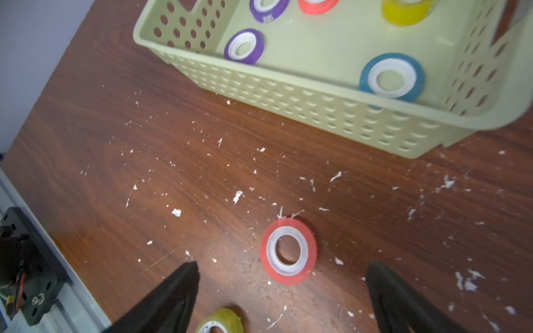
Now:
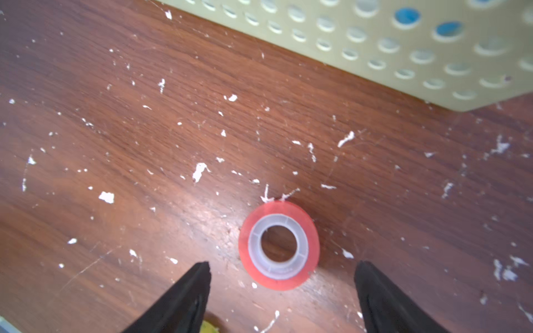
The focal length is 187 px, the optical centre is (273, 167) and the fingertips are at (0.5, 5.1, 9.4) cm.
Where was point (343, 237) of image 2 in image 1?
[335, 247]
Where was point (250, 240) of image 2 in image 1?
[268, 245]
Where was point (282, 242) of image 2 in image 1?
[291, 250]
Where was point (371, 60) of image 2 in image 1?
[342, 129]
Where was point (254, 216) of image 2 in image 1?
[271, 228]
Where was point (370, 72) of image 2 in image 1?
[346, 135]
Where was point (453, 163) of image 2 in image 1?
[413, 194]
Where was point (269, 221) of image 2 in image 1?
[281, 232]
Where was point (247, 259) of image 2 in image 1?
[265, 259]
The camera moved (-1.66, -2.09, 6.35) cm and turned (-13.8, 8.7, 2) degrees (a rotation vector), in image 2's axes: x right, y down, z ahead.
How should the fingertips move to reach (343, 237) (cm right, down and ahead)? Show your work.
In image 1: (335, 247)
Lens distortion: small
Corrected for the turn = (335, 247) rotated by (13.8, -8.7, -2) degrees = (303, 194)
Parallax in y = 194 - 237 = -43 px
Pixels from centre = 194 - 167 = 27 px
Depth = (focal length * move down - pixels from centre * move ahead) / parallax = (187 * (-2.09) - 27 * 6.35) / (-43) = (-390.83 - 171.45) / (-43) = -562.28 / (-43) = 13.1 cm
Right of the camera ~ 4.9 cm
Down from the camera ~ 4.5 cm
Offset = (right, down, depth) - fingertips = (4.9, 4.5, 13.1) - (0.5, 5.1, 9.4) = (4.4, -0.6, 3.7) cm
If I closed now, would that point be between the fingertips? no
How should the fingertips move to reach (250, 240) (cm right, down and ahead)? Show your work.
In image 1: (268, 245)
Lens distortion: small
Corrected for the turn = (268, 245) rotated by (13.8, -8.7, -2) degrees = (242, 197)
Parallax in y = 197 - 240 = -43 px
Pixels from centre = 197 - 167 = 30 px
Depth = (focal length * move down - pixels from centre * move ahead) / parallax = (187 * (-2.09) - 30 * 6.35) / (-43) = (-390.83 - 190.5) / (-43) = -581.33 / (-43) = 13.5 cm
Right of the camera ~ -1.7 cm
Down from the camera ~ 4.9 cm
Offset = (right, down, depth) - fingertips = (-1.7, 4.9, 13.5) - (0.5, 5.1, 9.4) = (-2.2, -0.2, 4.1) cm
If I closed now, would that point be between the fingertips? no
